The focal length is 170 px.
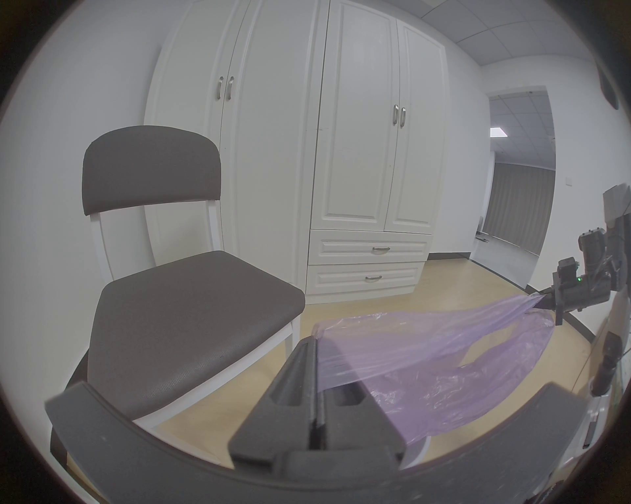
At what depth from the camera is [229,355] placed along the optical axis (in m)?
0.186

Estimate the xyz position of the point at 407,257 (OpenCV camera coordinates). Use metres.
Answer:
(0.565, 0.030, 0.965)

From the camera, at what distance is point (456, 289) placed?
46.45 inches

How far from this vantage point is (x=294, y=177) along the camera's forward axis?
67.9 cm

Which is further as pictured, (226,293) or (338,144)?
(338,144)

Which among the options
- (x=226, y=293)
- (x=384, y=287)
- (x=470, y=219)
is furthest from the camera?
(x=470, y=219)

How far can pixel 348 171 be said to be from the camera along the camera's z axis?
0.715 m

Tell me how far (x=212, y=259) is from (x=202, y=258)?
0.032 metres

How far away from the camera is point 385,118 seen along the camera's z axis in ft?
2.104

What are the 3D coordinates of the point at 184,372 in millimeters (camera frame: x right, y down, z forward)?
(-151, 139, 140)

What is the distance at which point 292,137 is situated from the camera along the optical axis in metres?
0.614

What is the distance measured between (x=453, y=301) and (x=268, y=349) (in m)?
1.334

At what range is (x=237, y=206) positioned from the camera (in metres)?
0.675

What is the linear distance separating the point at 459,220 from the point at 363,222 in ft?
5.792

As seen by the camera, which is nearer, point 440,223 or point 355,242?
point 355,242

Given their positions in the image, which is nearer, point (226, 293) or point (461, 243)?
point (226, 293)

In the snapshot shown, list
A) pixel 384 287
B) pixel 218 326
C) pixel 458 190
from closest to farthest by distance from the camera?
1. pixel 218 326
2. pixel 384 287
3. pixel 458 190

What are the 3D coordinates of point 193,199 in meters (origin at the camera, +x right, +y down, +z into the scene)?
(-0.347, -0.151, 0.411)

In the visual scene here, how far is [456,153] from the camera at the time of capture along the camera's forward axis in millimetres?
1349

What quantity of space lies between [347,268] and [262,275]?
60.7cm

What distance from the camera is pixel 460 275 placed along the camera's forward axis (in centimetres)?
142.8

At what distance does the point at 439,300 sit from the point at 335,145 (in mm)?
1206

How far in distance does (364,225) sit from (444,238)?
1561 millimetres
